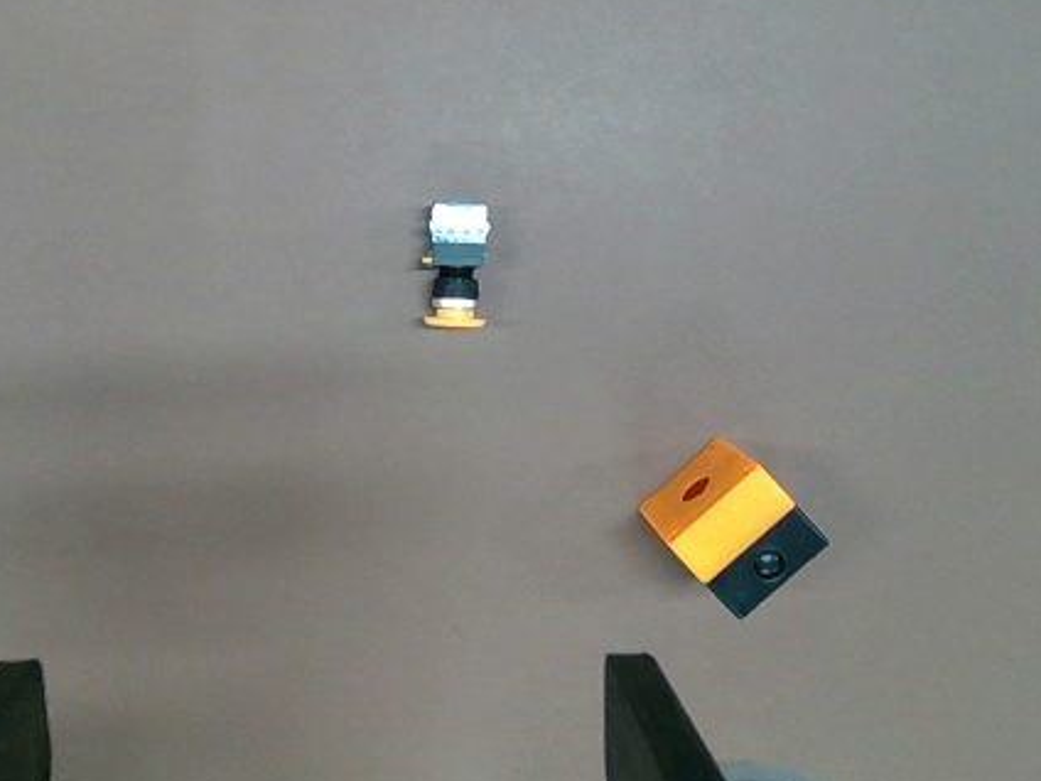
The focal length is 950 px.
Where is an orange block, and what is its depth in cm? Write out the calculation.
Location: (723, 502)
Opposite edges: (670, 548), (762, 467)
Span in the image = √((762 - 670)² + (548 - 467)²) = 123 px
Actual span ≈ 7.1 cm
Distance from the camera = focal length · actual span / span in the image = 950 · 7.1 / 123 = 54.8 cm
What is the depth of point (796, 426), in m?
0.621
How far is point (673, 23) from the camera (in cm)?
59.0
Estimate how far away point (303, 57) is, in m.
0.595
